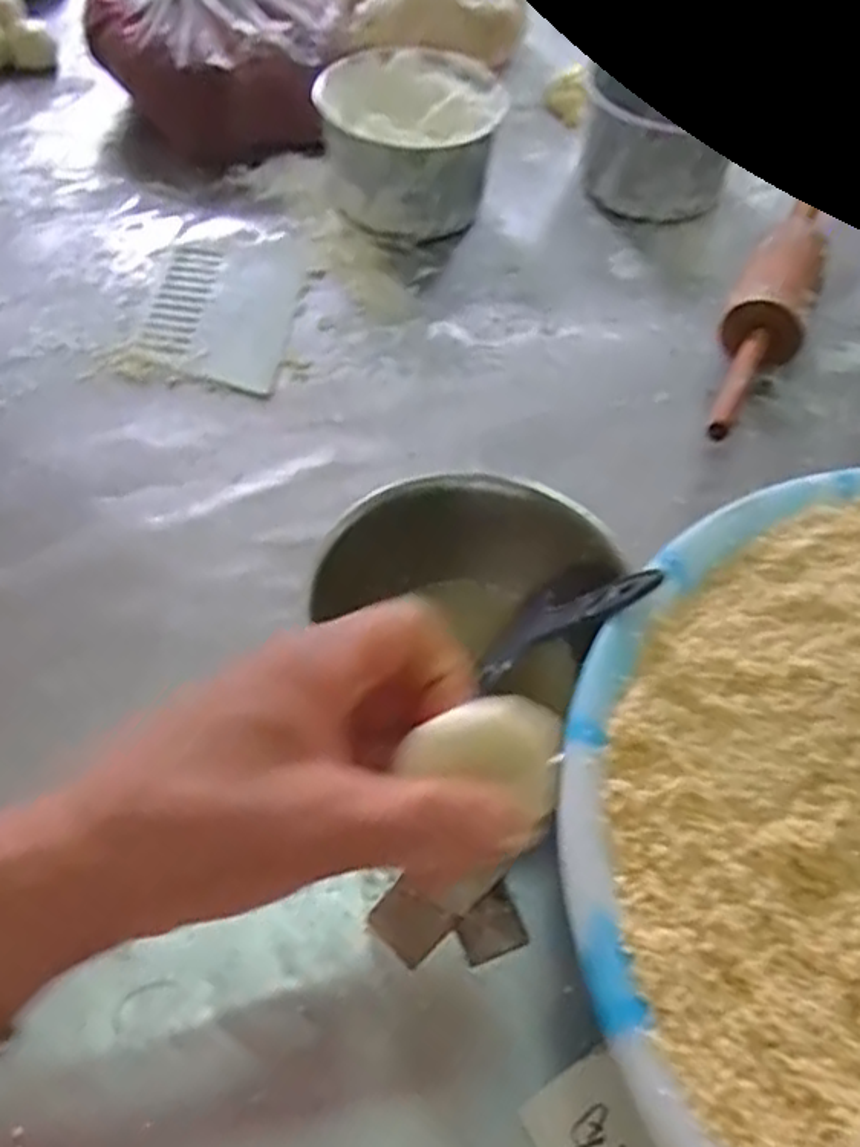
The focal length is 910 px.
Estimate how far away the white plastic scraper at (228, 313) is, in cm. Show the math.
Opposite edges: (241, 230), (199, 380)
True size ≈ 11.9 cm
Size in pixels = √((241 − 199)² + (380 − 230)²) = 156 px
Depth = focal length × true size / size in pixels = 910 × 11.9 / 156 = 69.4 cm
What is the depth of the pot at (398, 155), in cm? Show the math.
Opposite edges: (312, 101), (508, 101)
True size ≈ 16.3 cm
Size in pixels = 508 − 312 = 196 px
Depth = focal length × true size / size in pixels = 910 × 16.3 / 196 = 75.7 cm
